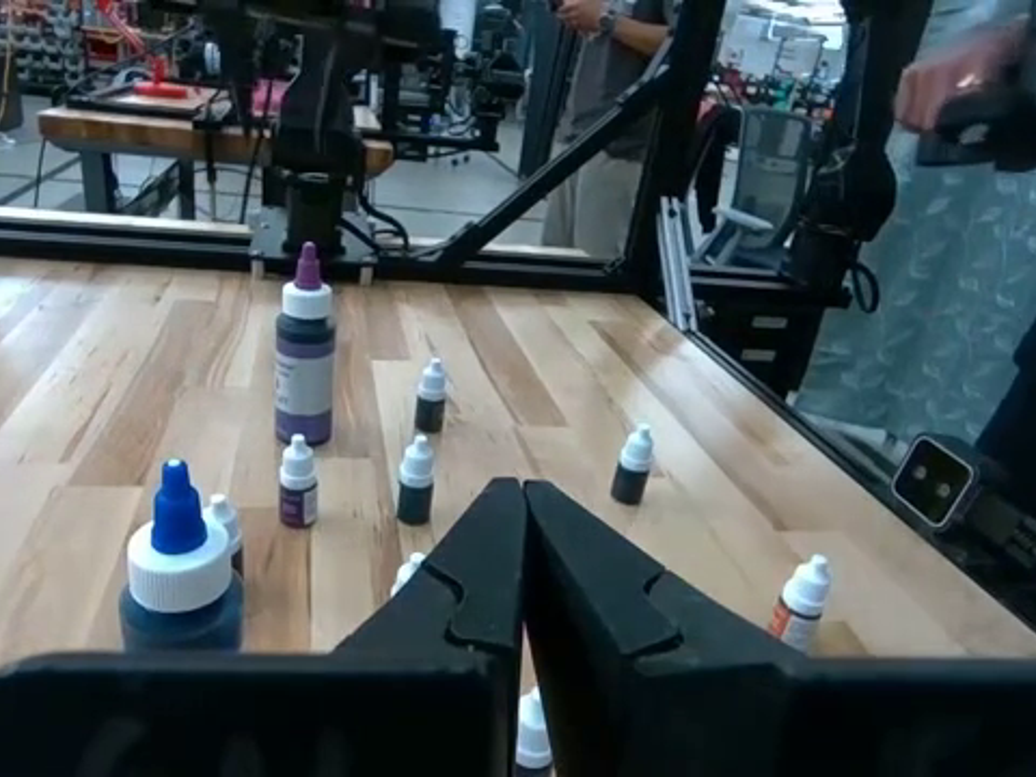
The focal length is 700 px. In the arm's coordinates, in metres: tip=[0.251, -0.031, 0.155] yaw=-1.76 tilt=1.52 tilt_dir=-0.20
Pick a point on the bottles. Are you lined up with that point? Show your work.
Bottles: pixel (305, 357)
Where the gripper would land, going straight down: below the image
Offset right in the image: about -0.094 m
Offset up in the image: about 0.279 m
Image right, in the arm's axes = (cos(yaw), sin(yaw)) = (cos(-1.76), sin(-1.76)) = (-0.188, -0.982)
Image up, in the arm's axes = (-sin(yaw), cos(yaw)) = (0.982, -0.188)
Move = offset right * image right + offset up * image up = -0.094 * (-0.188, -0.982) + 0.279 * (0.982, -0.188) = (0.292, 0.040) m
New position = tip + move = (0.251, -0.031) + (0.292, 0.040) = (0.543, 0.009) m
Distance to move = sqrt(0.292^2 + 0.040^2) = 0.295 m
Lined up (within 0.02 m)? 0.295 >= 0.02, so no
